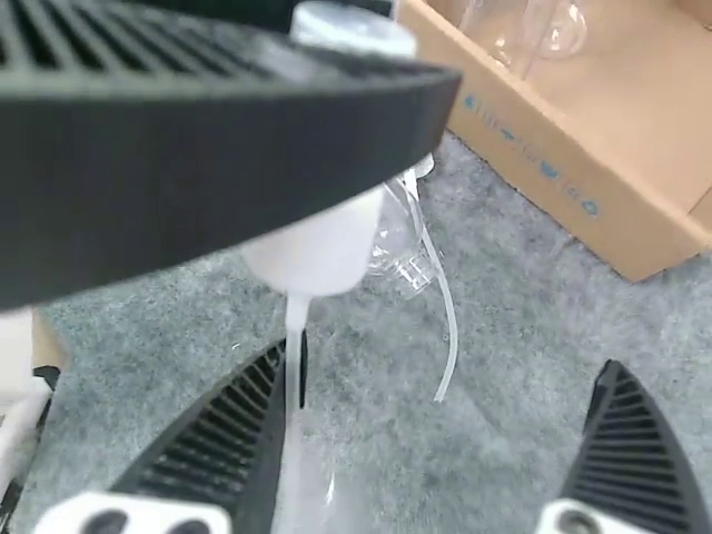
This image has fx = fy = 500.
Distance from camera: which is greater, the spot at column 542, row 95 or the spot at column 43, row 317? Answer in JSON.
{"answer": "spot at column 542, row 95"}
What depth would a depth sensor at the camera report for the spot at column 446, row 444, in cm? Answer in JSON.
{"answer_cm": 20.4}
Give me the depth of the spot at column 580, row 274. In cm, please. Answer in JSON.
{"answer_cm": 23.2}
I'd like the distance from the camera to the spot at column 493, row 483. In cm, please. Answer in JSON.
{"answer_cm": 20.0}
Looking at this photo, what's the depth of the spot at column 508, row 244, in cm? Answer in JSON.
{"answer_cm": 23.6}
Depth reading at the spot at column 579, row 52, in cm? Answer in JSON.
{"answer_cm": 28.2}
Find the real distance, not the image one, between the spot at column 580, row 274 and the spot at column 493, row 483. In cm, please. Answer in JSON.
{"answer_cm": 10.1}
